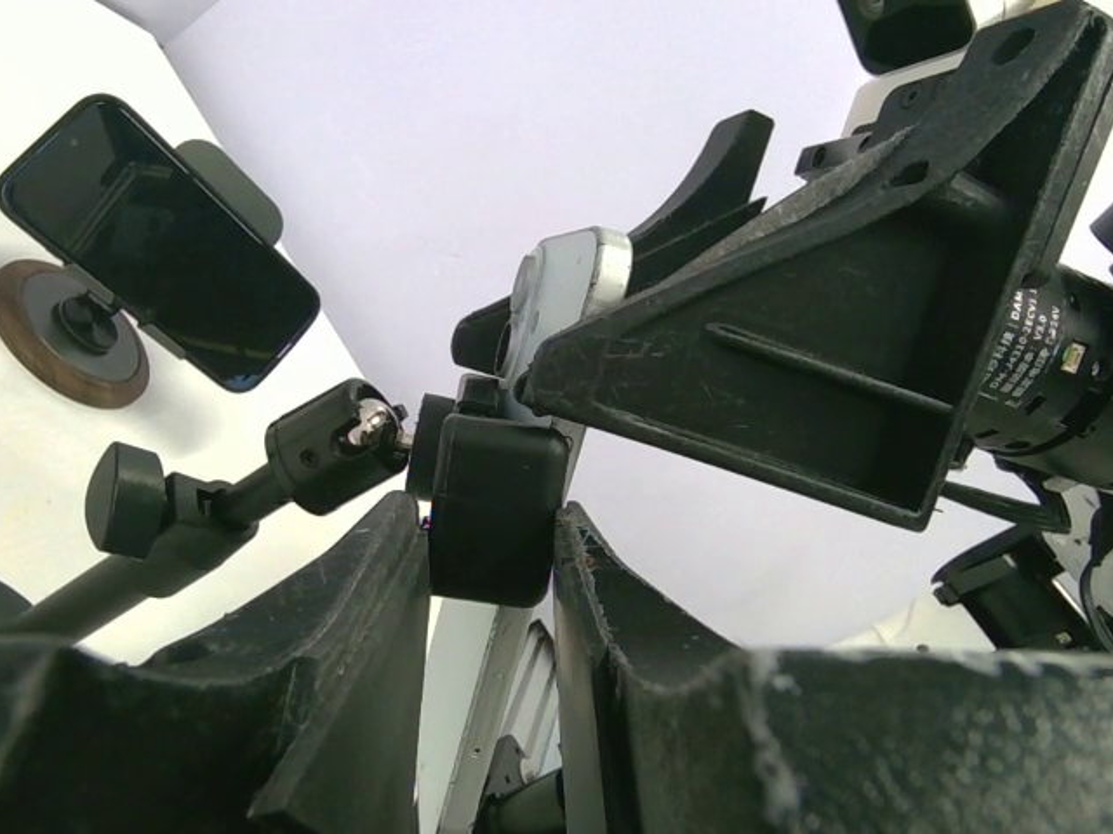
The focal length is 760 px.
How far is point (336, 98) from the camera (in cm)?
77.7
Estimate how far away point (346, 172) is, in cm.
78.4
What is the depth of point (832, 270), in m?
0.148
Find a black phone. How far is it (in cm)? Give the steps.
Pixel: (101, 191)
Endpoints: (114, 295), (214, 192)
Span in the image = √((214 − 114)² + (295 − 192)²) = 144 px
Physical span ≈ 7.1 cm
Depth = focal length × physical span ÷ span in the image = 760 × 7.1 ÷ 144 = 37.5 cm
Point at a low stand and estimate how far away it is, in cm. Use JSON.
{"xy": [72, 339], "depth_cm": 39.9}
